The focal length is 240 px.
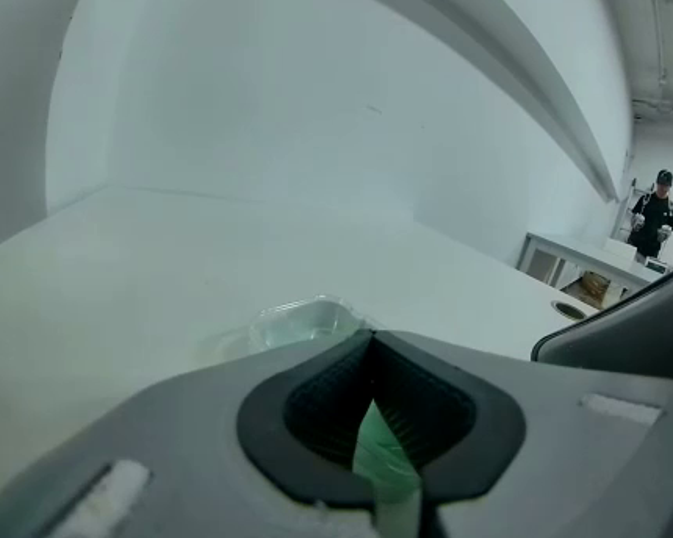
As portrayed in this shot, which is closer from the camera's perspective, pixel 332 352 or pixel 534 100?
pixel 332 352

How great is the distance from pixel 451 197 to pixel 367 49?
55.4 centimetres

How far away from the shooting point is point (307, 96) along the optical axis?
43.7cm

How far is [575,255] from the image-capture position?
896 mm

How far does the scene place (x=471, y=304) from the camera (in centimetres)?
27.5

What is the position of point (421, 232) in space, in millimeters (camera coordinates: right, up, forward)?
(218, 90, 575)

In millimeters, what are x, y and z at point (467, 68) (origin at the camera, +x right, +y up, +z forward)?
(416, 637, 514)

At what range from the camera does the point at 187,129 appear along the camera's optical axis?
15.37 inches

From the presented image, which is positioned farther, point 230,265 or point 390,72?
point 390,72

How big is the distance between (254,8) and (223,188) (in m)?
0.400

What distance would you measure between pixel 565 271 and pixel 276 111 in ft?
7.771

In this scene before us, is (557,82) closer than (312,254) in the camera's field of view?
No

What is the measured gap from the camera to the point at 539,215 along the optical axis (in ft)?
3.626

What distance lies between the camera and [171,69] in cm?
31.7

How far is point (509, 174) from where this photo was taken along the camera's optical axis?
2.696ft

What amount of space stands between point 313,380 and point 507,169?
113.8 centimetres

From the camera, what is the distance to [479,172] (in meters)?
0.743
